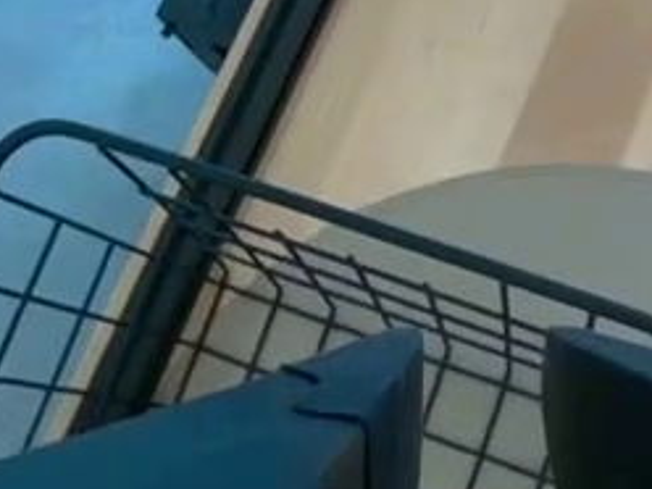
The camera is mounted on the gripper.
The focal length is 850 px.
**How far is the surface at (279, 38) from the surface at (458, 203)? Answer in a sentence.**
Taking depth into account, the surface at (279, 38) and the surface at (458, 203) are 0.111 m apart.

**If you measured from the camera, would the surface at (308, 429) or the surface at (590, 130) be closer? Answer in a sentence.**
Between the surface at (308, 429) and the surface at (590, 130), the one closer to the camera is the surface at (308, 429).

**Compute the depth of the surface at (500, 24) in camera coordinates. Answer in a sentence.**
In this image, the depth of the surface at (500, 24) is roughly 0.375 m.

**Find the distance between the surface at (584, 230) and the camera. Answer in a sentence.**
The estimated depth of the surface at (584, 230) from the camera is 0.346 m.

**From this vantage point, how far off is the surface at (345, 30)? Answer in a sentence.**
From the lens, the surface at (345, 30) is about 0.395 m away.

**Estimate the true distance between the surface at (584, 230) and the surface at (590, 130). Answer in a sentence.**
In the real scene, the surface at (584, 230) and the surface at (590, 130) are separated by 0.044 m, point to point.

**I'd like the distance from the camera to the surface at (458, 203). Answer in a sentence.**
In this image, the depth of the surface at (458, 203) is roughly 0.363 m.

